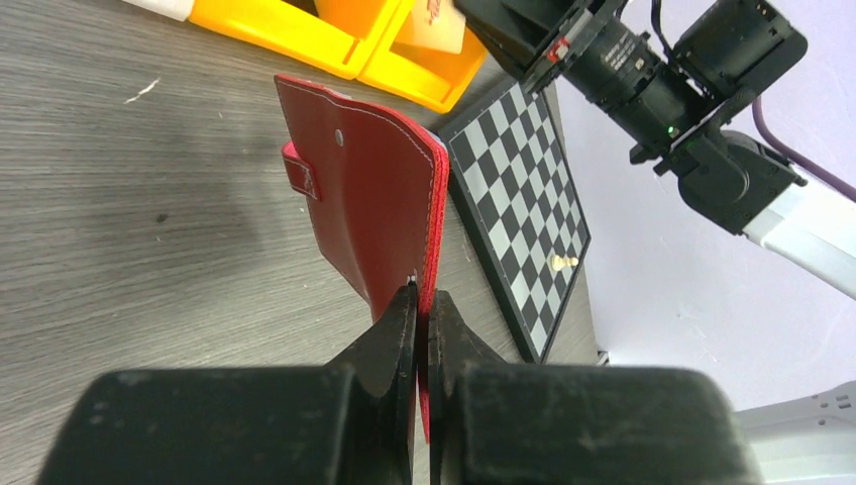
Query: Are my fingertips within 100 millimeters of the tan credit card located at (435, 24)?
Result: No.
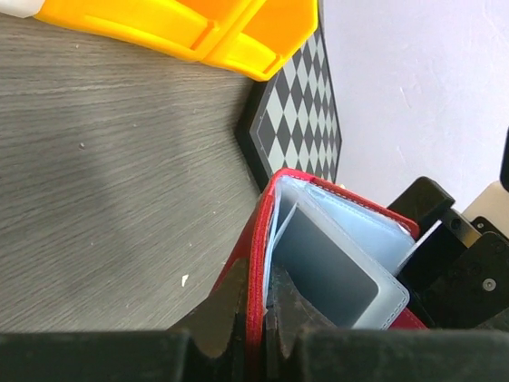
Query: Are my fingertips within 80 millimeters of the red cover located at (256, 244)?
Result: Yes.
